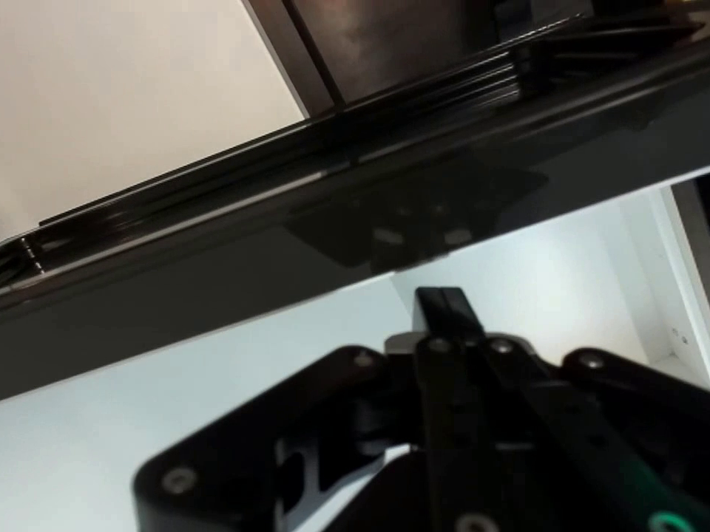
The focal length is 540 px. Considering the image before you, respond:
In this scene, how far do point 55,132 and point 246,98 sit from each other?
162 mm

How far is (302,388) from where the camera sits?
4.30 inches

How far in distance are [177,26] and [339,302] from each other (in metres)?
0.264

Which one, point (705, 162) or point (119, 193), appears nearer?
point (705, 162)

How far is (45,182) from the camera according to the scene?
45.4cm

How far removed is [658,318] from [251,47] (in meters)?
0.529

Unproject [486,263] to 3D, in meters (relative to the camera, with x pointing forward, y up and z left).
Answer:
(0.602, 0.003, -0.144)

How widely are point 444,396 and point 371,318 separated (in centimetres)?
40.7

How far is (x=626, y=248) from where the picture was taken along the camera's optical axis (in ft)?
1.985

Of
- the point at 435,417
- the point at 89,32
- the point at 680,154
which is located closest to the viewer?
the point at 435,417

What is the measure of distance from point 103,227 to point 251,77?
17.0cm

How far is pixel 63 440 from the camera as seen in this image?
57.1cm

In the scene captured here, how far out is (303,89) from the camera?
52.7 cm

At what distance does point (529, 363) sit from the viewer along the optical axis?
0.400ft

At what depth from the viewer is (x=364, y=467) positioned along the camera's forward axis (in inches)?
4.74

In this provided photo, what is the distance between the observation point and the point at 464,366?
0.397 feet

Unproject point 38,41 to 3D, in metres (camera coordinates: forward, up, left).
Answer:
(0.417, 0.176, 0.246)

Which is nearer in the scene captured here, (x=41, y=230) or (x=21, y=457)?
(x=41, y=230)

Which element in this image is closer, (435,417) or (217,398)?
(435,417)

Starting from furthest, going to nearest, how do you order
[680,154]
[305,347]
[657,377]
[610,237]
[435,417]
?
[610,237] > [305,347] > [680,154] > [657,377] > [435,417]

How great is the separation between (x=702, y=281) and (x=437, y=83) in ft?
1.131

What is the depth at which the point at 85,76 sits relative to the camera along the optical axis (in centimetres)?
42.5

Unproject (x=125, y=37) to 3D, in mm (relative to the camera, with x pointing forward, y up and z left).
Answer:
(416, 177, 178)
